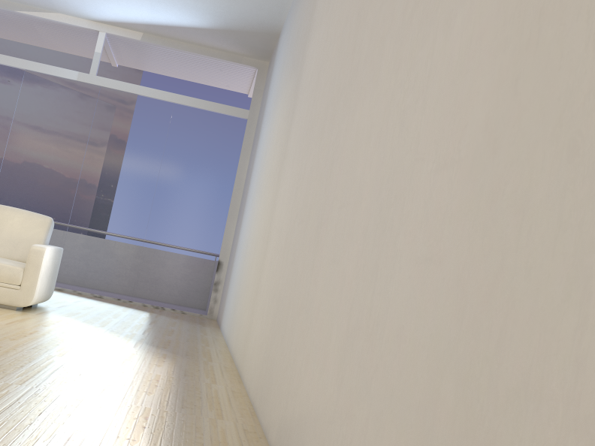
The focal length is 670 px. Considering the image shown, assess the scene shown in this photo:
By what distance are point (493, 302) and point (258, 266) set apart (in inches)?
148

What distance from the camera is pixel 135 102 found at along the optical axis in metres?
8.85

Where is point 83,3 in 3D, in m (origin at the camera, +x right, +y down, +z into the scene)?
(-2.68, -2.75, 8.21)

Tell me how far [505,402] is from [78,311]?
19.9 feet

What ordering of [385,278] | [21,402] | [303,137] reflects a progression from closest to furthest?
1. [385,278]
2. [21,402]
3. [303,137]

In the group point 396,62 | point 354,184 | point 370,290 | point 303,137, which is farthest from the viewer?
point 303,137

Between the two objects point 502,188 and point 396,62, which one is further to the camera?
point 396,62

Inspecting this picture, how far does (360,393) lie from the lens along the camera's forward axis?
1597mm

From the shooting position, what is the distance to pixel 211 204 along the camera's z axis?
893 centimetres

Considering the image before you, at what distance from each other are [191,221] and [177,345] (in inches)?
146

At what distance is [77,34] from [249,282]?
5.86 metres

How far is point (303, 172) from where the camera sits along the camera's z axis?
338 cm

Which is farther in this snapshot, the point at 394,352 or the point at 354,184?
the point at 354,184

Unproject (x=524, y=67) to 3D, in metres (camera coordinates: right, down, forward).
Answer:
(0.36, -0.25, 1.07)

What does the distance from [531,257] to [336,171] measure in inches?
63.1

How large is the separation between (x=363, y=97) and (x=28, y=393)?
6.00 feet

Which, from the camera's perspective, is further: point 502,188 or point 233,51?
point 233,51

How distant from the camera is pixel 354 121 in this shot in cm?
234

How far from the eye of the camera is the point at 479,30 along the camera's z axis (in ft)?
4.27

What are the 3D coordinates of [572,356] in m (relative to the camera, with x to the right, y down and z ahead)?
(0.32, 0.15, 0.79)

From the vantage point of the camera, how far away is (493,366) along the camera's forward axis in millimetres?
973

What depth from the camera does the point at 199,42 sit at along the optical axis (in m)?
8.85

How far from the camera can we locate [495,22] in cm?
123
